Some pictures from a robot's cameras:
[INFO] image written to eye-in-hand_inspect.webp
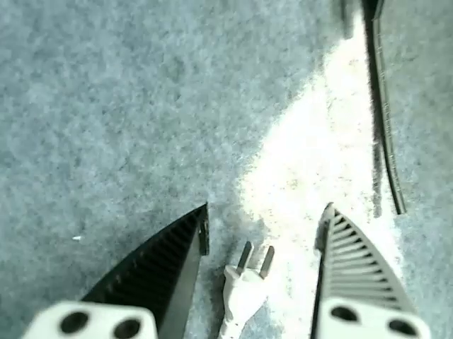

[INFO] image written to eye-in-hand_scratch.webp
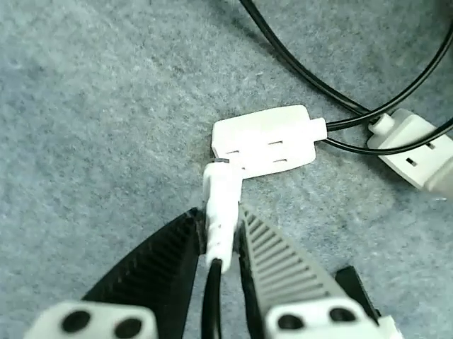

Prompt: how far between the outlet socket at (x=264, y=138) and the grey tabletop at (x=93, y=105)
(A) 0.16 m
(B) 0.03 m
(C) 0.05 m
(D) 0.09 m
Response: D

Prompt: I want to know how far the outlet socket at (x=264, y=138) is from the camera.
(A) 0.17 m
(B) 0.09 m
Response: A

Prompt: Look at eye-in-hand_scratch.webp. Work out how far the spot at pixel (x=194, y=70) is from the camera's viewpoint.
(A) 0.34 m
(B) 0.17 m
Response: B

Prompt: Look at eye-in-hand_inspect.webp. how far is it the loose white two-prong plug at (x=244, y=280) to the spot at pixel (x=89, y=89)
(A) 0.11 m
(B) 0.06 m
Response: A

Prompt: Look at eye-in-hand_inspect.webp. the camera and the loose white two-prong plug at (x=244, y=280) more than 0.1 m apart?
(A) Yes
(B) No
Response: A

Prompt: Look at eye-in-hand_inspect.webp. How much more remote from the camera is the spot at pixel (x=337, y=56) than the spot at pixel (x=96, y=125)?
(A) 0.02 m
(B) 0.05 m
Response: A

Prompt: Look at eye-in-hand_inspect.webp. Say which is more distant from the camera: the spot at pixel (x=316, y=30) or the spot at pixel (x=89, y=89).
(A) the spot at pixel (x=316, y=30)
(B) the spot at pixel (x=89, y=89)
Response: A

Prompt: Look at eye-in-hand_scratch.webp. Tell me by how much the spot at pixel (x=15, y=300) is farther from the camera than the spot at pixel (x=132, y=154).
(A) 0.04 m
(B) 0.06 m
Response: A

